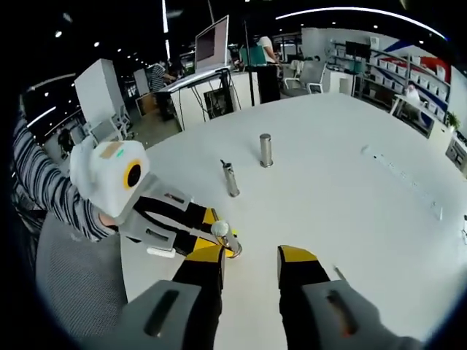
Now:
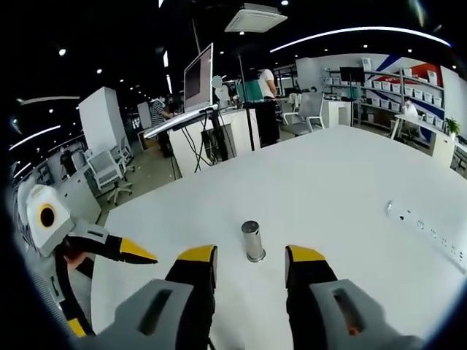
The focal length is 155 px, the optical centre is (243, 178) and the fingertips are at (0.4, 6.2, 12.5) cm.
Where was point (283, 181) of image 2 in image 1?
[282, 124]
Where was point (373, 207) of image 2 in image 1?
[352, 149]
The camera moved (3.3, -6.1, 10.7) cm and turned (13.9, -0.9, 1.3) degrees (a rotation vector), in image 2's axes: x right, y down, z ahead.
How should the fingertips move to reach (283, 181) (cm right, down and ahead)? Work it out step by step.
Match in image 1: (282, 124)
Lens distortion: too large to triangulate
Depth: about 34.6 cm
Right of the camera: about 9.3 cm
Down from the camera: about 0.6 cm
Offset = (right, down, depth) - fingertips = (9.3, 0.6, 34.6) - (0.4, 6.2, 12.5) = (8.9, -5.6, 22.1) cm
Between the fingers? no
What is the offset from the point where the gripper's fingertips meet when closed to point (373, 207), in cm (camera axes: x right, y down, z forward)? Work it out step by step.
Match in image 1: (352, 149)
Lens distortion: too large to triangulate
Depth: about 21.4 cm
Right of the camera: about 24.9 cm
Down from the camera: about 5.6 cm
Offset = (right, down, depth) - fingertips = (24.9, 5.6, 21.4) - (0.4, 6.2, 12.5) = (24.5, -0.6, 8.9) cm
Between the fingers? no
